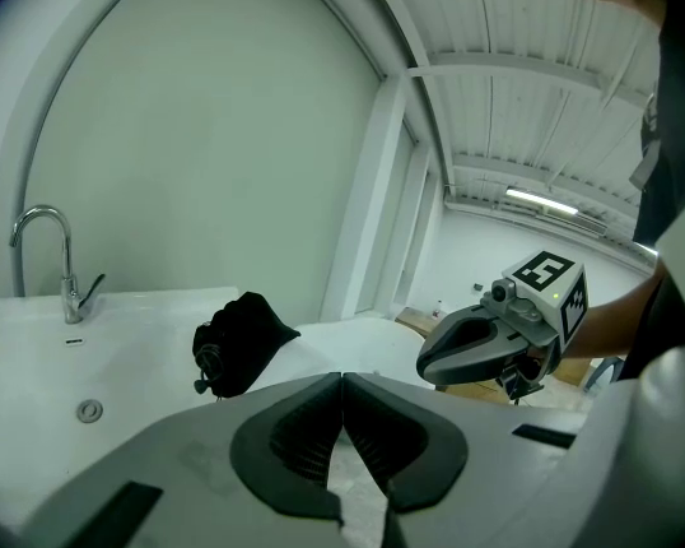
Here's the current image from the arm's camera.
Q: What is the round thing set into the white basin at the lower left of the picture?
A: It is a sink drain.
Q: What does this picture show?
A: A wide-angle view past a gripper's jaws shows a white sink with a black drawstring pouch on it, and a second gripper held by a person on the right.
Q: Not the pixel distance, the real one: how far is the spot at (313, 316) from the spot at (180, 214)?
A: roughly 103.9 cm
Q: How far apart, point to point, are the spot at (459, 120) and the bag near (238, 340)?
A: 277.6 cm
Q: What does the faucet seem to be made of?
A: Shiny chrome-like metal
Q: Estimate the distance between the camera and the spot at (495, 250).
A: Approximately 320.7 cm.
